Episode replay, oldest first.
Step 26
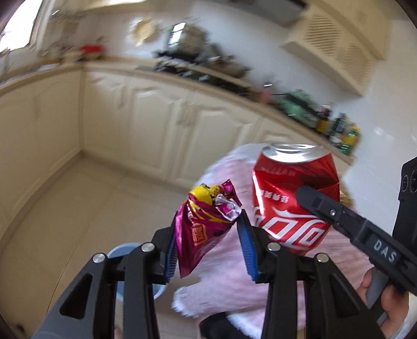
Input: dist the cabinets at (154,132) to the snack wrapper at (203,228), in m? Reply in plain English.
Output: About 0.989 metres, straight-line.
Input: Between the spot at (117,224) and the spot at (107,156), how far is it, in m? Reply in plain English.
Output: About 0.564 metres apart.
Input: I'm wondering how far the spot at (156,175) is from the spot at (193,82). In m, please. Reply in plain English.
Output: My estimate is 0.681 metres.
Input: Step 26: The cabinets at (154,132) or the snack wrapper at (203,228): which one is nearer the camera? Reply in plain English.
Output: The snack wrapper is in front.
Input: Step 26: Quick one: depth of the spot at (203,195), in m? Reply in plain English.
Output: I'd say 0.105 metres.
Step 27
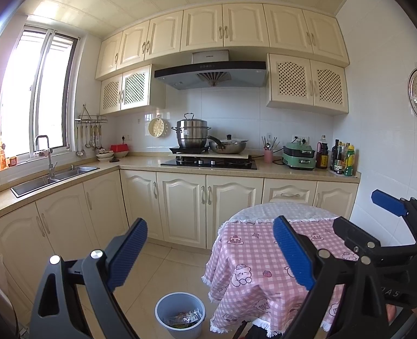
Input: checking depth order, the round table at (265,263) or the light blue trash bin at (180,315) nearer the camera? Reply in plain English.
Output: the round table
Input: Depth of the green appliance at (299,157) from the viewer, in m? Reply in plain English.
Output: Somewhere near 1.124 metres.
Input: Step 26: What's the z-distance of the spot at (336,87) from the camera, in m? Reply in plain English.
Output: It's about 1.114 metres away.
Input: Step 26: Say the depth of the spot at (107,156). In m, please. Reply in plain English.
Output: It's 1.126 metres away.
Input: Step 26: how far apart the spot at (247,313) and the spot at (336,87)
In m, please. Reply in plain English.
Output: I'd say 1.807 metres.
